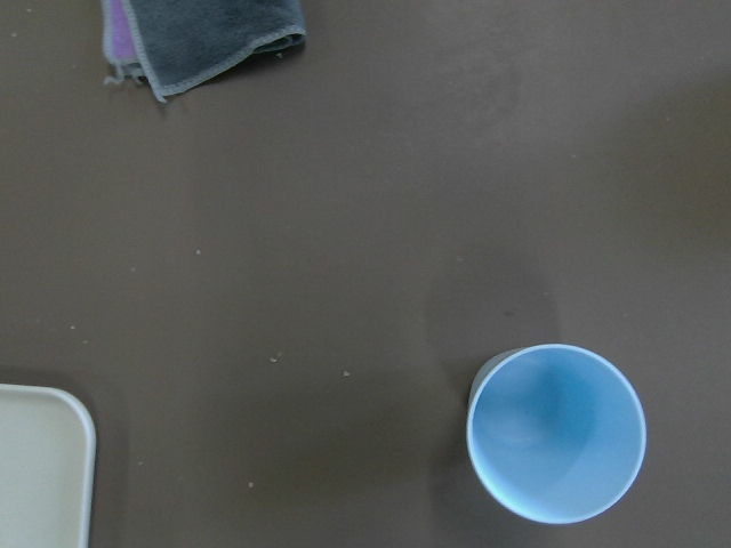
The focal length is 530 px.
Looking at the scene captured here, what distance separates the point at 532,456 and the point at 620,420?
66mm

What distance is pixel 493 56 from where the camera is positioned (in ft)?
1.068

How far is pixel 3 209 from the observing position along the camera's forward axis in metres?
0.350

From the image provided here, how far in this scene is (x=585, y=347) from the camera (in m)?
0.311

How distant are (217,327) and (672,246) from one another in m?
0.278

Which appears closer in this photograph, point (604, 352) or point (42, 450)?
point (604, 352)

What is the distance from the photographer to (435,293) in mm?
320

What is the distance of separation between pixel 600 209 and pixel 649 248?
1.42 inches

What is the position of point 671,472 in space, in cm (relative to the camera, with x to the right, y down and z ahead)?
(17.5, 11.5, 30.2)

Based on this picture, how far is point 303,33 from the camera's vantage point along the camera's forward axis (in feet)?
1.073

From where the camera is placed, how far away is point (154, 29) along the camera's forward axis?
0.339 m

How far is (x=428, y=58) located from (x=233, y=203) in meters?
0.153

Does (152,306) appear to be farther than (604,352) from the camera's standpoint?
Yes

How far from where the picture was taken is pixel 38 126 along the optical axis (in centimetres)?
35.2

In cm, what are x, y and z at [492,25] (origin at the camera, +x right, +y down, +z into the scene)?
(7.8, -15.3, 32.7)

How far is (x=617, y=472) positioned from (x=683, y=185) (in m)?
0.176

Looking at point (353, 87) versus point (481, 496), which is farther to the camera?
point (353, 87)

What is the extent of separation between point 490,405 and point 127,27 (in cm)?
33.1

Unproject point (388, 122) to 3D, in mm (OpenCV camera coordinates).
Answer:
(14, -93, 329)

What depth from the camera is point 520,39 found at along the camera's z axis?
0.325 m

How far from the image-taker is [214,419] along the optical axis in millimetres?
329
